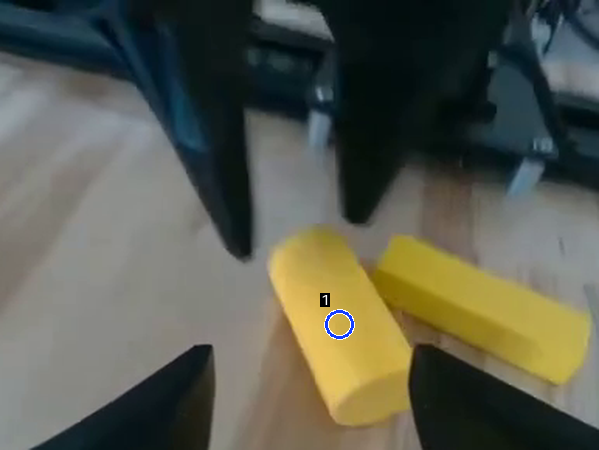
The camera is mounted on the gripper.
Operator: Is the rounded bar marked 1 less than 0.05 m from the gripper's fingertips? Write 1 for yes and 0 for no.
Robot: 1
